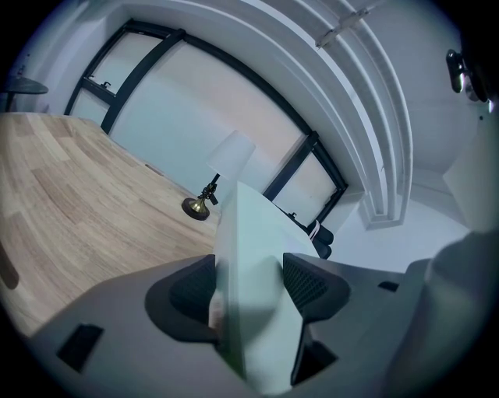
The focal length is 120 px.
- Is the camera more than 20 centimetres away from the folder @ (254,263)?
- no
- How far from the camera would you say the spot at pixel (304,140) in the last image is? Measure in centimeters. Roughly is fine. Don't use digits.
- one hundred centimetres
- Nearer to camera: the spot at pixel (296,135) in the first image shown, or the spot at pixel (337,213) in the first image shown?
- the spot at pixel (296,135) in the first image shown
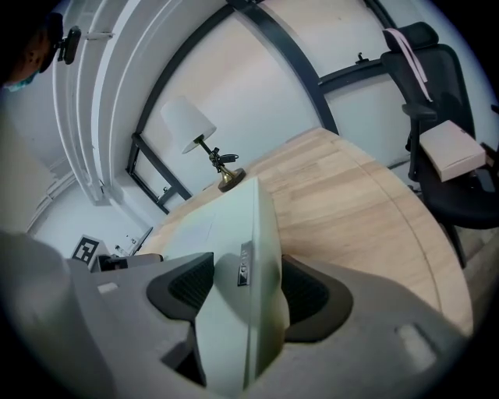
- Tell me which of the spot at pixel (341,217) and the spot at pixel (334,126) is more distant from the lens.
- the spot at pixel (334,126)
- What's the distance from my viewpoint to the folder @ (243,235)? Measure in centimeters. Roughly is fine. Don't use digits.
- eleven centimetres
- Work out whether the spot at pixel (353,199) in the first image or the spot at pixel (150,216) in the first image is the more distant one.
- the spot at pixel (353,199) in the first image
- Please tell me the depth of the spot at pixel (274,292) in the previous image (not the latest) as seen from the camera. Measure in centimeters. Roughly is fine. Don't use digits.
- eight centimetres
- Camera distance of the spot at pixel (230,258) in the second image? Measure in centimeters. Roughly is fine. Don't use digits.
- ten centimetres
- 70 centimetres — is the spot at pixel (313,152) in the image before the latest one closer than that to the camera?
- no
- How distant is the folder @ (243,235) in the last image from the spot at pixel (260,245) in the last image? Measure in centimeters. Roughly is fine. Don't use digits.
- two centimetres
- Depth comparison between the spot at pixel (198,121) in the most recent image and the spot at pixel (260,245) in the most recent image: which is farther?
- the spot at pixel (198,121) in the most recent image
